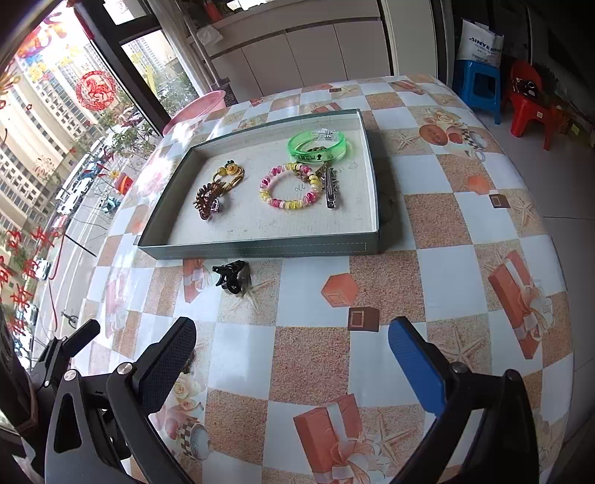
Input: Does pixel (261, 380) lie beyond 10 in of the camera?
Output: no
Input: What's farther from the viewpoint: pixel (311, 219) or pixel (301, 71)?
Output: pixel (301, 71)
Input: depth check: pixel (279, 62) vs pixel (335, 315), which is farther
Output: pixel (279, 62)
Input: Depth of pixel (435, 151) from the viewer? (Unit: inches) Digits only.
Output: 9.1
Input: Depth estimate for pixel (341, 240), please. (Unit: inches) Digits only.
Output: 7.2
